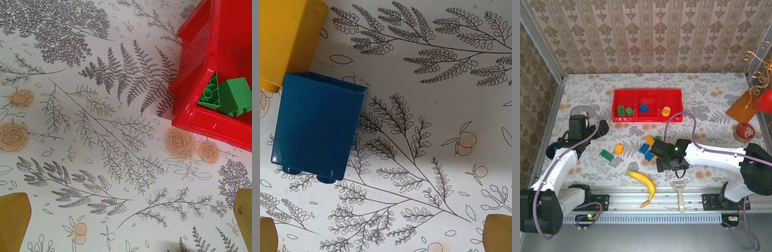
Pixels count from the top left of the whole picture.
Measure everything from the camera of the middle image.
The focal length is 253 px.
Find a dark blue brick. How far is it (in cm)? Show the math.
Location: (319, 127)
Opposite edges: (277, 117), (354, 137)
Apparent span = sqrt((354 - 277)**2 + (137 - 117)**2) = 80 px
Actual span ~ 3.1 cm
Distance from the camera = focal length * actual span / apparent span = 253 * 3.1 / 80 = 9.8 cm
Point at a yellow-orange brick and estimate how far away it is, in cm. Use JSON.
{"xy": [266, 30], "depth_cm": 9.2}
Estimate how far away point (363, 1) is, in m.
0.118
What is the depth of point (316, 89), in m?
0.096
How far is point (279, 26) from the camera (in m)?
0.092
